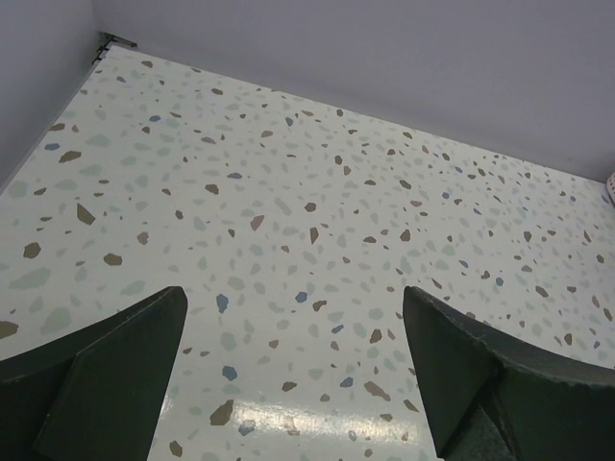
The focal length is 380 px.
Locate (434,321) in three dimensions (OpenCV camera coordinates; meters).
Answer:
(0.036, 0.026, 0.111)

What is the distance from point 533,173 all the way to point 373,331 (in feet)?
1.666

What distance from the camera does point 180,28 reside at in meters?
0.594

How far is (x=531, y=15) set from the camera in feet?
1.806

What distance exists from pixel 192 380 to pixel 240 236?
0.172 meters

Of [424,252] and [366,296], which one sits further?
[424,252]

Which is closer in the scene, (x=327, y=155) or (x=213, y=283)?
(x=213, y=283)

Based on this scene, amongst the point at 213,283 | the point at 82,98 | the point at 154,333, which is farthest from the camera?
the point at 82,98

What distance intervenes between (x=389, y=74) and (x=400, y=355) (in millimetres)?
464

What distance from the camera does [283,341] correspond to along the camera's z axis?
39.4 cm

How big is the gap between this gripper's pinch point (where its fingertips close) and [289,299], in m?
0.281

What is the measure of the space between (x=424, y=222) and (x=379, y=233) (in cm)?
8.5

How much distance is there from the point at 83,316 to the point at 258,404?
0.187 metres

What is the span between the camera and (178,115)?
0.538m

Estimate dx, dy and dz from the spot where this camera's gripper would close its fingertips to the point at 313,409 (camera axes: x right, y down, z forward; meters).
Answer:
(0.008, 0.147, 0.215)

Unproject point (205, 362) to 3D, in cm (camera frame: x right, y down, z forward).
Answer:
(-10.5, 12.5, 36.1)

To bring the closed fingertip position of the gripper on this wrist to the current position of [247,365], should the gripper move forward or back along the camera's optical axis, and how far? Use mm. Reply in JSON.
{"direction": "forward", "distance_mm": 222}

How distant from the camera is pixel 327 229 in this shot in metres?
0.496

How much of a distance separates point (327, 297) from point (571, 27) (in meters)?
0.551

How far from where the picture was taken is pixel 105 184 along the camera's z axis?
0.441 metres

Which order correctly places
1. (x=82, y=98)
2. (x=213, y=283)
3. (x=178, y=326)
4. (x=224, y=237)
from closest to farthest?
1. (x=178, y=326)
2. (x=213, y=283)
3. (x=224, y=237)
4. (x=82, y=98)

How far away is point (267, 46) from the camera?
24.01 inches

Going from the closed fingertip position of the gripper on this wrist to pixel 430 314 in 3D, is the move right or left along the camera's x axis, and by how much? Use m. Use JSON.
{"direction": "right", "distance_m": 0.044}

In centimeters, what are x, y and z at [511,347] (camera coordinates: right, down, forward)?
(4.6, 2.6, 8.6)

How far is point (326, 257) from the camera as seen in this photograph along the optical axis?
0.470m

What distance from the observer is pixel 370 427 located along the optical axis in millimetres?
369

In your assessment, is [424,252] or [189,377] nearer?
[189,377]
